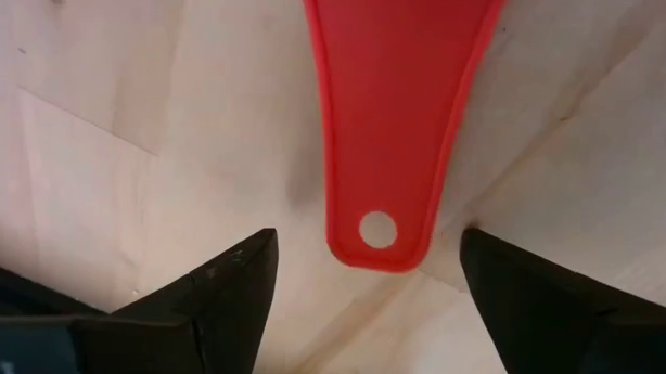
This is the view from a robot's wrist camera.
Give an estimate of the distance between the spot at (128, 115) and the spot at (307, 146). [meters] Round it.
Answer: About 0.06 m.
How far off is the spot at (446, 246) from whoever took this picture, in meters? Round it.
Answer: About 0.11 m.
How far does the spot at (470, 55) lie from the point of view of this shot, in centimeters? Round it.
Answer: About 8 cm.
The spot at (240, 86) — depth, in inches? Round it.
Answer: About 4 in.
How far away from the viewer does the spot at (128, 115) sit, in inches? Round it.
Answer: About 4 in.
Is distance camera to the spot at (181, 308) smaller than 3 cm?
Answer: No.
